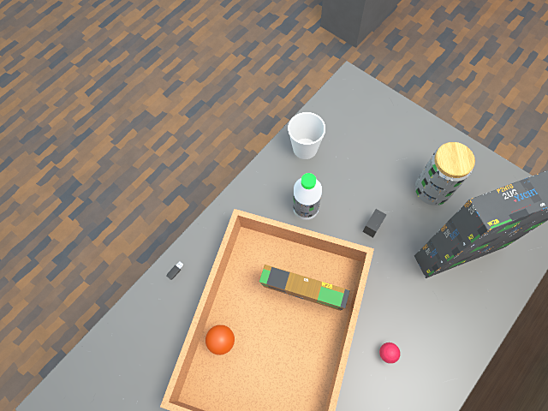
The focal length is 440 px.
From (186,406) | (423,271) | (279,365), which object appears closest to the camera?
(186,406)

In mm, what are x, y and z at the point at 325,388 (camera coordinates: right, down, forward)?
(101, 357, 862)

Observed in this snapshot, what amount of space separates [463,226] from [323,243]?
11.66 inches

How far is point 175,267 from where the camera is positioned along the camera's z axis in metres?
0.957

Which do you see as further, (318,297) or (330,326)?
(330,326)

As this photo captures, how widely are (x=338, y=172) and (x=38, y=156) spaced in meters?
1.520

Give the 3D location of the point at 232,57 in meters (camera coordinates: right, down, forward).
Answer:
(-0.202, -0.717, 2.143)

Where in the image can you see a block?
[374,223]

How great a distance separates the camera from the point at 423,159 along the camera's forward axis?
1048 millimetres

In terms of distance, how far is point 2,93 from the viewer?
2100 mm

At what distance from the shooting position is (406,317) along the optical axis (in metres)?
0.912

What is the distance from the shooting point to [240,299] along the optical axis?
93.2cm

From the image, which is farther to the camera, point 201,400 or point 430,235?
point 430,235

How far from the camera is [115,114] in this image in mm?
2038

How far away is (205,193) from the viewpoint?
187.5 centimetres

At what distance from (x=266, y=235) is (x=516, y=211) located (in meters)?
0.503

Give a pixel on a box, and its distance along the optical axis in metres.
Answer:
[487, 224], 0.653 metres

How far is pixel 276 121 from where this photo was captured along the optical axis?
200.0 centimetres

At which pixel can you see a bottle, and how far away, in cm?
(306,197), 89.6 cm

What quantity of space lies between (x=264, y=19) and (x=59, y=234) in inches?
55.46

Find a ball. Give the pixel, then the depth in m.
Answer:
(390,353), 0.849 m
